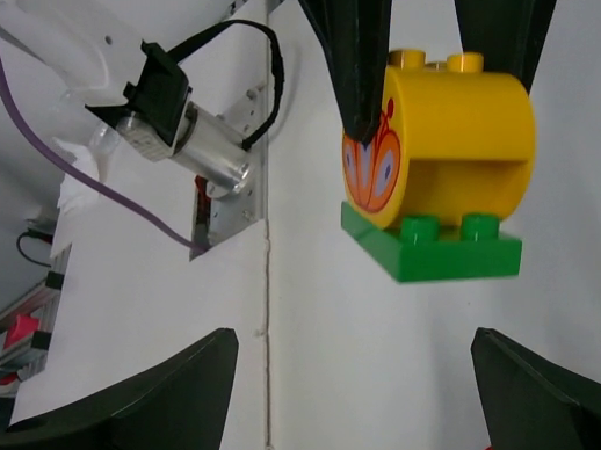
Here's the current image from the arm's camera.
the green lego at pixel (421, 253) left/right from fingers (cm): 1.6 right
the green lego at pixel (421, 253) depth estimate (cm): 10.3
